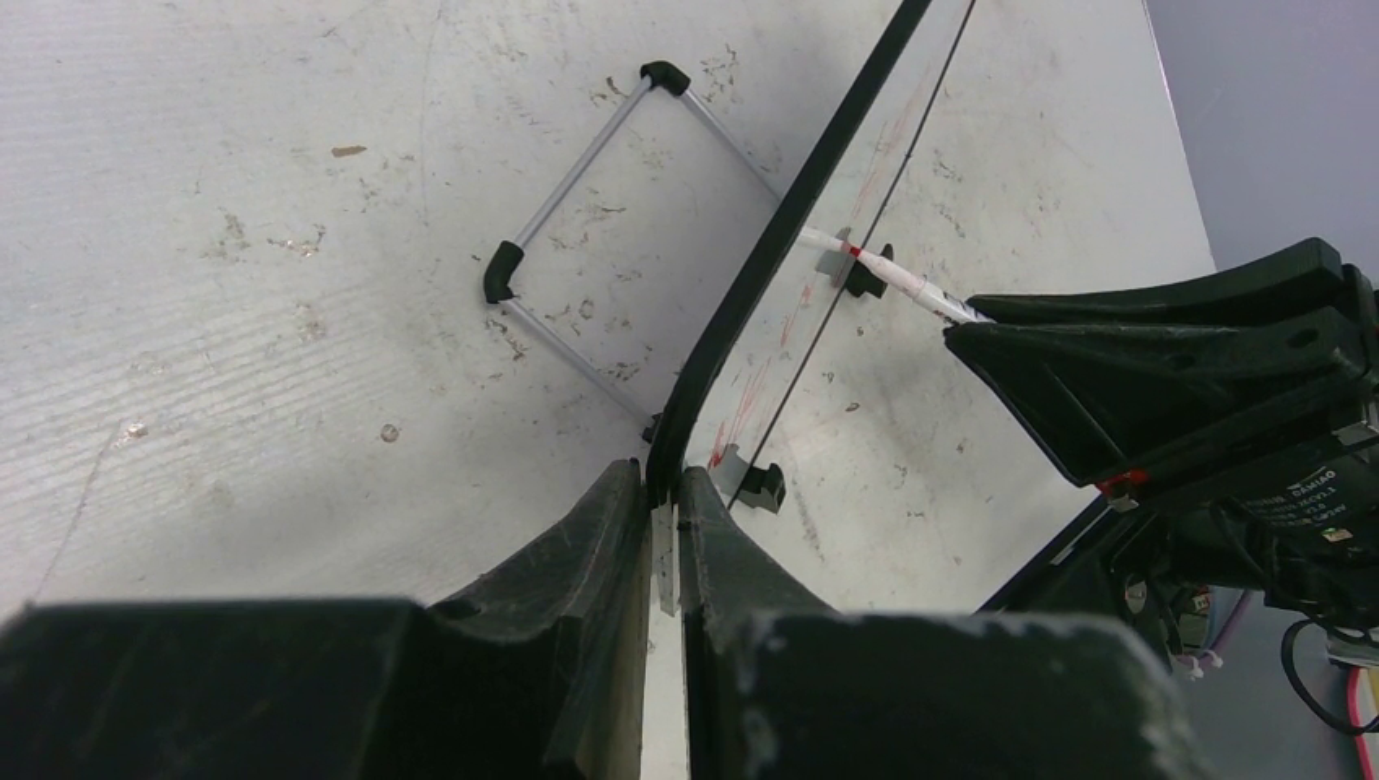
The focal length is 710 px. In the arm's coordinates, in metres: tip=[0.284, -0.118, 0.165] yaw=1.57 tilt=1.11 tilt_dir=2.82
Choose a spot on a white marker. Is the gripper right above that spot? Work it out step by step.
White marker: at (921, 291)
Where the gripper would land: (464, 481)
Gap right in the picture ≈ 0.156 m
Gap up in the picture ≈ 0.079 m
Picture right, in the arm's axes = (cos(yaw), sin(yaw)) = (cos(1.57), sin(1.57)) = (0.001, 1.000)
Picture up, in the arm's axes = (-sin(yaw), cos(yaw)) = (-1.000, 0.001)
Move = gap right * picture right + gap up * picture up = 0.156 * (0.001, 1.000) + 0.079 * (-1.000, 0.001) = (-0.079, 0.156) m
Goal = tip + move = (0.284, -0.118) + (-0.079, 0.156) = (0.205, 0.038) m
Length of the move = sqrt((-0.079)^2 + 0.156^2) = 0.175 m
Lined up (within 0.02 m)? 0.175 >= 0.02, so no
